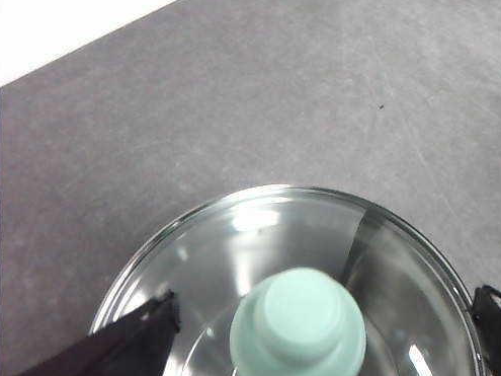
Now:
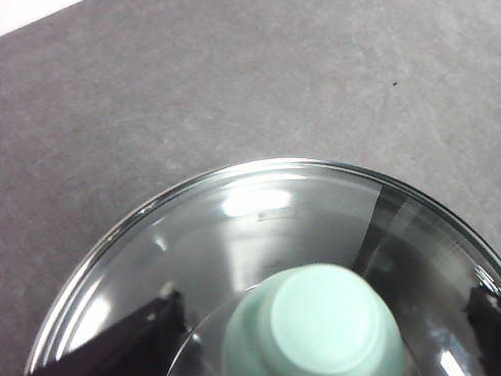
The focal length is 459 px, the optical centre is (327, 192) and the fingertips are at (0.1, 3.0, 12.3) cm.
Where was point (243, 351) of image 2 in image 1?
[245, 333]
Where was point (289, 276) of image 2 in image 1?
[278, 276]
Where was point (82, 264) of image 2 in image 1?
[124, 273]
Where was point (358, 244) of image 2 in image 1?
[345, 255]
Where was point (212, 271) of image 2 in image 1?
[221, 277]
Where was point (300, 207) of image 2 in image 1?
[293, 224]
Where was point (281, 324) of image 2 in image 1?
[271, 311]
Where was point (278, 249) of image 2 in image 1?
[276, 259]
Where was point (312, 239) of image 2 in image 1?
[304, 250]
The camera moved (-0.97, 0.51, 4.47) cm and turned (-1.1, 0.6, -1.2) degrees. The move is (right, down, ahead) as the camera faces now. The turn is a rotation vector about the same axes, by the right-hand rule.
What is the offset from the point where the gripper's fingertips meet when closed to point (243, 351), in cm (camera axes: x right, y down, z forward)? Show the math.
Same point in image 1: (245, 333)
Lens distortion: small
With the camera's turn undone = (245, 333) rotated by (1.1, -0.6, 1.2) degrees = (238, 322)
Parallax in y = 322 - 351 = -29 px
Pixels from centre = 322 - 192 = 130 px
Depth = (focal length * move down - pixels from centre * move ahead) / parallax = (459 * 0.51 - 130 * 4.47) / (-29) = (234.09 - 581.1) / (-29) = -347.01 / (-29) = 12.0 cm
Right of the camera = (x - centre x) * depth / focal length = (243 - 327) * 12.0 / 459 = -2.2 cm
Down from the camera = (y - centre y) * depth / focal length = (351 - 192) * 12.0 / 459 = 4.2 cm
From the fingertips = (right, down, depth) - fingertips = (-2.2, 4.2, 12.0) - (0.1, 3.0, 12.3) = (-2.3, 1.2, -0.3) cm
Between the fingers? maybe
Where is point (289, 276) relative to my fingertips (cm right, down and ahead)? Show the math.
Same point in image 1: (278, 276)
Lens distortion: small
With the camera's turn undone = (278, 276) rotated by (1.1, -0.6, 1.2) degrees = (272, 266)
Parallax in x = 272 - 289 = -17 px
Pixels from centre = 272 - 327 = -55 px
Depth = (focal length * move right - pixels from centre * move ahead) / parallax = (459 * (-0.97) - (-55) * 4.47) / (-17) = (-445.23 - (-245.85)) / (-17) = -199.38 / (-17) = 11.7 cm
Right of the camera = (x - centre x) * depth / focal length = (289 - 327) * 11.7 / 459 = -1.0 cm
Down from the camera = (y - centre y) * depth / focal length = (276 - 192) * 11.7 / 459 = 2.1 cm
From the fingertips = (right, down, depth) - fingertips = (-1.0, 2.1, 11.7) - (0.1, 3.0, 12.3) = (-1.1, -0.9, -0.6) cm
Between the fingers? yes
